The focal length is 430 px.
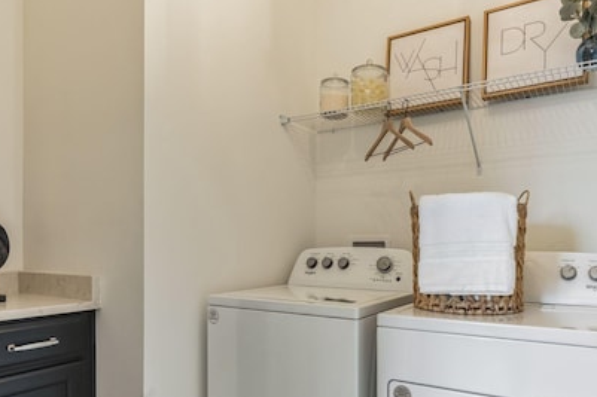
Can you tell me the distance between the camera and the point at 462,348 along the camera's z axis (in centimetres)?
108

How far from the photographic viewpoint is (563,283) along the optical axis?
1367mm

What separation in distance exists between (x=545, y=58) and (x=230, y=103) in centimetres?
128

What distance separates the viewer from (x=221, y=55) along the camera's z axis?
1.88 metres

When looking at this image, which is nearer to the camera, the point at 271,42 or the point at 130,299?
the point at 130,299

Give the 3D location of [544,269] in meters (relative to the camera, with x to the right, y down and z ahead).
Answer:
(0.87, 0.25, 1.42)

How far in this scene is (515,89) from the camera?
1.69 m

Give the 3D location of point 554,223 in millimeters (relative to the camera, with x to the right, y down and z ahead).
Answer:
(1021, 101, 1606)

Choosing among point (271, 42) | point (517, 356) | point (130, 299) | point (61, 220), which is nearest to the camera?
point (517, 356)

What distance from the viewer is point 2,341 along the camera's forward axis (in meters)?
1.41

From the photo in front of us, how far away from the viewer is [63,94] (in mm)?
1849

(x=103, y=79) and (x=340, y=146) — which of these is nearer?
(x=103, y=79)

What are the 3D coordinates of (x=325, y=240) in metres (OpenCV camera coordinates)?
(0.15, 0.23, 2.26)

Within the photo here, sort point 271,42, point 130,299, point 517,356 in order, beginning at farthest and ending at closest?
point 271,42, point 130,299, point 517,356

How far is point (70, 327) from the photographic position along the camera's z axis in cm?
157

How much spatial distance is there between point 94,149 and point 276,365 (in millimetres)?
1039

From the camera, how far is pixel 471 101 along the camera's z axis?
1.85 meters

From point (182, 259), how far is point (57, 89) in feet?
2.91

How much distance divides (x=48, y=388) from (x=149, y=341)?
0.38 m

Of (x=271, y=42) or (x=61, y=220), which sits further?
(x=271, y=42)

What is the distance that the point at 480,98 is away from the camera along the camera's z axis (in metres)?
1.81

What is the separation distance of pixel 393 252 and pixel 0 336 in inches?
54.4

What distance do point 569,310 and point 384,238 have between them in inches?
35.0
